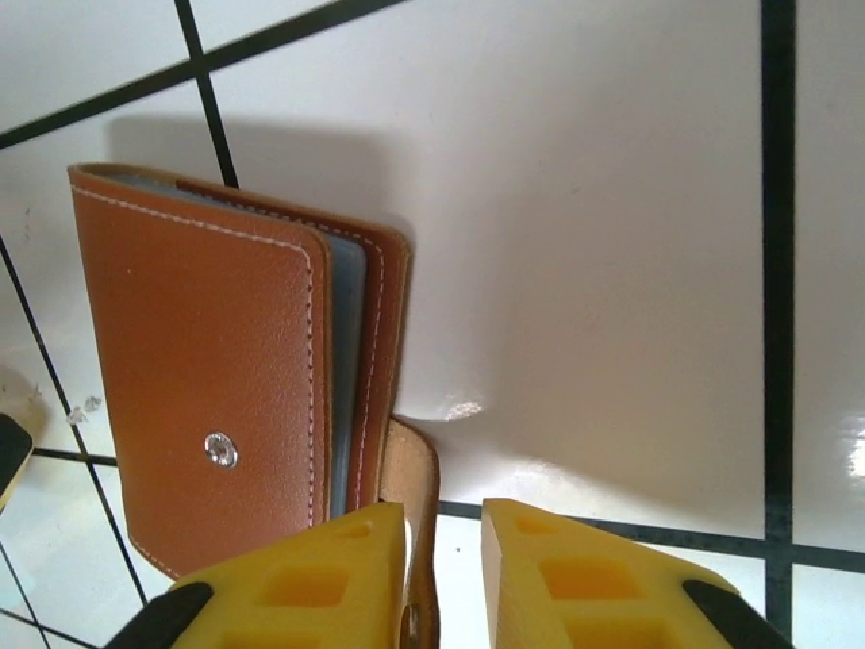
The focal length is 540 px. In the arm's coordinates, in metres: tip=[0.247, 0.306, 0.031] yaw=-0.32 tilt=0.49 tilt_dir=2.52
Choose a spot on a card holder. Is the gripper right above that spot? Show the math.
Card holder: at (216, 379)
Where the gripper would land: (485, 469)
Error right in the picture: about -0.050 m
Error up in the picture: about 0.019 m
Picture right, in the arm's axes = (cos(yaw), sin(yaw)) = (cos(-0.32), sin(-0.32)) = (0.949, -0.315)
Picture up, in the arm's axes = (-sin(yaw), cos(yaw)) = (0.315, 0.949)
Move = error right * picture right + error up * picture up = -0.050 * (0.949, -0.315) + 0.019 * (0.315, 0.949) = (-0.041, 0.034) m
New position = tip + move = (0.247, 0.306) + (-0.041, 0.034) = (0.206, 0.340) m
Length of the move = sqrt((-0.041)^2 + 0.034^2) = 0.053 m
Lined up (within 0.02 m)? 0.053 >= 0.02, so no
